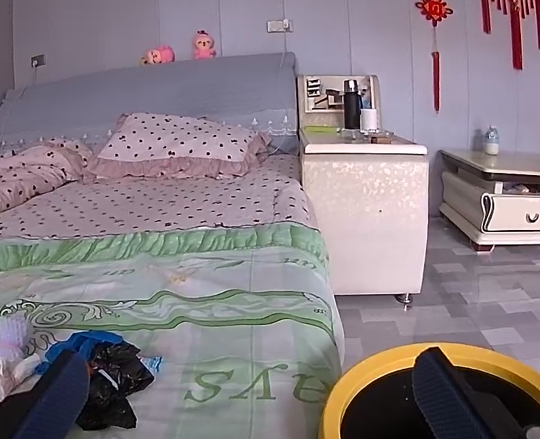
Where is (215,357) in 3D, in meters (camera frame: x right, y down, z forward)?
(-0.067, 0.170, 0.474)

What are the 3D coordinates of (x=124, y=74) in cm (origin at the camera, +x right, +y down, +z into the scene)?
(-88.4, -90.4, 226.0)

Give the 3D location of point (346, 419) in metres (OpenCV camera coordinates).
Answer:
(0.076, 0.193, 0.352)

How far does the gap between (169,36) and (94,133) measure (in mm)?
808

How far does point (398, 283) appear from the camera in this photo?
4.839ft

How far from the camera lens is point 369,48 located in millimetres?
2308

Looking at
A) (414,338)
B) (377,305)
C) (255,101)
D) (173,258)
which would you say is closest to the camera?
(173,258)

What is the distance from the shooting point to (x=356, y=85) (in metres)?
1.999

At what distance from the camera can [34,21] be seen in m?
2.324

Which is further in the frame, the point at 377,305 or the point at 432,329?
the point at 377,305

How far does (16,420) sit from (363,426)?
0.368 meters

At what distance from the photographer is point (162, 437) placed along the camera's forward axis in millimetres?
344

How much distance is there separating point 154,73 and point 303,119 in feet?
3.042

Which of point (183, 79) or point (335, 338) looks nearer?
point (335, 338)

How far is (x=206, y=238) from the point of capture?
0.909m

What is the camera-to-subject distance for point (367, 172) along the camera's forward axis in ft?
4.516

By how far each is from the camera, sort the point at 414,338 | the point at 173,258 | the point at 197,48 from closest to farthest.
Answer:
the point at 173,258 < the point at 414,338 < the point at 197,48

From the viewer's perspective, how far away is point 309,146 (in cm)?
139.6

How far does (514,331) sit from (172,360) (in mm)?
1295

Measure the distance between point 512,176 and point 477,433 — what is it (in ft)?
7.046

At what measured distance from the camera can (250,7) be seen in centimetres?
227.6

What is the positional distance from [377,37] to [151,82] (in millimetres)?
1414
